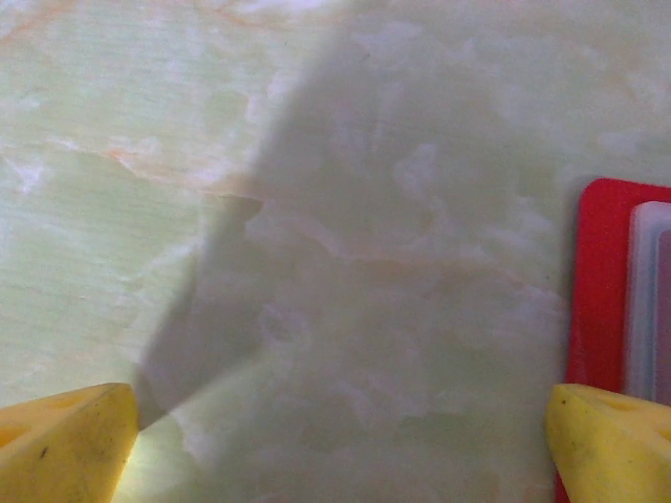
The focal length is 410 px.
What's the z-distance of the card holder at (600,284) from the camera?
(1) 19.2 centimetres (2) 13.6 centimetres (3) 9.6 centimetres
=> (3) 9.6 centimetres
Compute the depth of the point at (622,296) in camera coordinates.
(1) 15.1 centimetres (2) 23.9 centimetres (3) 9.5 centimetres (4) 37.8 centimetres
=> (3) 9.5 centimetres
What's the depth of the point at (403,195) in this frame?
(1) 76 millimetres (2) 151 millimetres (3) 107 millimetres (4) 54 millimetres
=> (3) 107 millimetres
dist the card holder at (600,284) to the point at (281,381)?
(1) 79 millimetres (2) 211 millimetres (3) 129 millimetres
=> (1) 79 millimetres
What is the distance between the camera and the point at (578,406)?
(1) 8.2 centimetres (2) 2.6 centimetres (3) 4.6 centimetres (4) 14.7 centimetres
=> (1) 8.2 centimetres
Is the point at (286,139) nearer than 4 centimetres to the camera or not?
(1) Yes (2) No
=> (2) No
